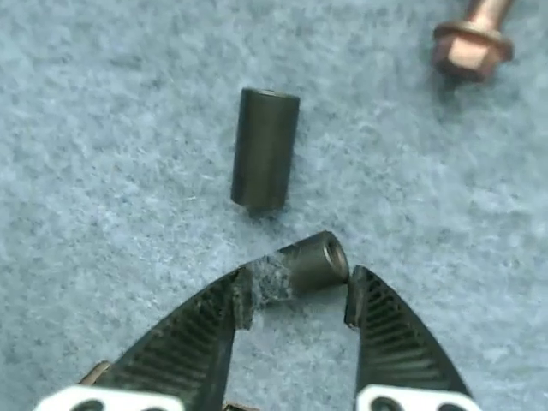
### How far do you reckon point column 429, row 271 is from point column 43, row 392? Give it in cm. Format: JSON
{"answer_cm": 17.9}

### Compared with point column 354, row 54, is point column 219, row 358 closer to the camera? Format: JSON
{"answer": true}

### What's the camera depth reading for the black sleeve at column 314, row 261? Give it in cm. Format: JSON
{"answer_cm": 11.4}

### Distance of point column 499, row 336 from the lens? Give it in cm. Format: JSON
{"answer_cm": 12.3}

